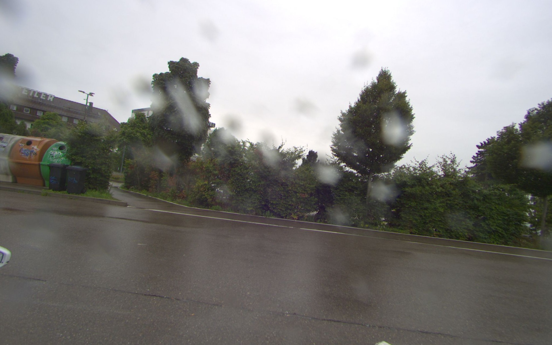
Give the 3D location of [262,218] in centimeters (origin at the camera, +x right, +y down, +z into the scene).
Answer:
(-59, 143, 1115)

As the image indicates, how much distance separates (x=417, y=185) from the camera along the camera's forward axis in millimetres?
11807

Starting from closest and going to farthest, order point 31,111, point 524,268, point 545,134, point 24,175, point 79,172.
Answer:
point 524,268, point 79,172, point 24,175, point 545,134, point 31,111

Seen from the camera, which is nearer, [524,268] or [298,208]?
[524,268]

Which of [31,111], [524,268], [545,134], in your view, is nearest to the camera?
[524,268]

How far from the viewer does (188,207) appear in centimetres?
1128

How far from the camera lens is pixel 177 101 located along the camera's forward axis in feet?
44.2

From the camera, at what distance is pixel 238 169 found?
1133cm

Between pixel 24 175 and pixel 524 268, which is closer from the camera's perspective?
pixel 524 268

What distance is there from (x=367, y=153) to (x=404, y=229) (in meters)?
3.39

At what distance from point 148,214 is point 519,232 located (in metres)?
14.2

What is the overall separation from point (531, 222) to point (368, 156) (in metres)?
7.75

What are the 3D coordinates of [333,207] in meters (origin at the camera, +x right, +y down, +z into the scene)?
(2.37, 1.13, 12.06)

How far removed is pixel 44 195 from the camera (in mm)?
9051

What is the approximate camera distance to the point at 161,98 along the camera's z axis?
14.2 meters

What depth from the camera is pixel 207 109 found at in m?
15.0

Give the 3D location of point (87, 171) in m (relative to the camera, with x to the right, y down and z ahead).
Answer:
(-6.74, -0.30, 10.09)

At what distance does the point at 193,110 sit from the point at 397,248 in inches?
436

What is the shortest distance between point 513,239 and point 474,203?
6.95 ft

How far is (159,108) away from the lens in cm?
1371

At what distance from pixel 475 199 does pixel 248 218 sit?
9.42 metres

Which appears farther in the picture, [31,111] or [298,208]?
[31,111]

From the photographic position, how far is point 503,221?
1157cm
